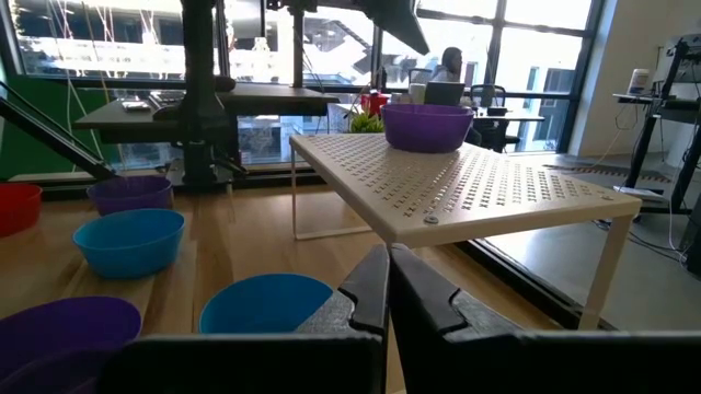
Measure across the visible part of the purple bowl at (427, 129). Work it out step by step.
Actual size ≈ 9.9 cm
Edge pixels: (385, 127), (468, 130)
Size in pixels = √((468 - 385)² + (130 - 127)²) = 83 px
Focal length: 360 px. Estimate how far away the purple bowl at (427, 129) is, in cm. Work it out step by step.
Distance = focal length × actual size / size in pixels = 360 × 9.9 / 83 = 42.9 cm
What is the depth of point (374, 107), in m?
2.544
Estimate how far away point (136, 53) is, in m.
2.909
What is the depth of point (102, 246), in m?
0.448
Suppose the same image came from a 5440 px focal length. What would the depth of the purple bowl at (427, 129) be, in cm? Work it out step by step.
Distance = focal length × actual size / size in pixels = 5440 × 9.9 / 83 = 648.9 cm
